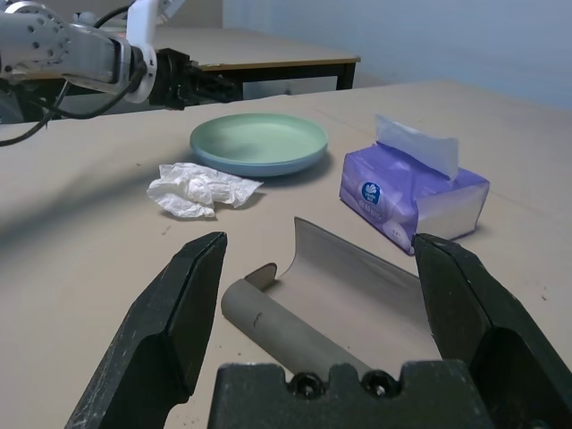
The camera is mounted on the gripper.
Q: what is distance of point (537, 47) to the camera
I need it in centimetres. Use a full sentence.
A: From the viewpoint of this photo, point (537, 47) is 117.4 centimetres away.
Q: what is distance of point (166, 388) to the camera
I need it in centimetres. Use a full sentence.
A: From the viewpoint of this photo, point (166, 388) is 8.1 centimetres away.
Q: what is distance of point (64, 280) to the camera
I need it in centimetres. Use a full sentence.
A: From the viewpoint of this photo, point (64, 280) is 27.4 centimetres away.
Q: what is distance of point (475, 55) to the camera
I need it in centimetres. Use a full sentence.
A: From the viewpoint of this photo, point (475, 55) is 134.4 centimetres away.
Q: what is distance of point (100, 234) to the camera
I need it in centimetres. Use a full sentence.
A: From the viewpoint of this photo, point (100, 234) is 32.6 centimetres away.
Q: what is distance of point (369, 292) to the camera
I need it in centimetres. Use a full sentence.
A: From the viewpoint of this photo, point (369, 292) is 26.7 centimetres away.
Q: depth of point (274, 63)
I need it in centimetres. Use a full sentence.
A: Point (274, 63) has a depth from the camera of 127.3 centimetres.
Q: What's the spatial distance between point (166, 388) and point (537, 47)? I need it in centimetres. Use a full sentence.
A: As the crow flies, point (166, 388) to point (537, 47) is 152.5 centimetres.
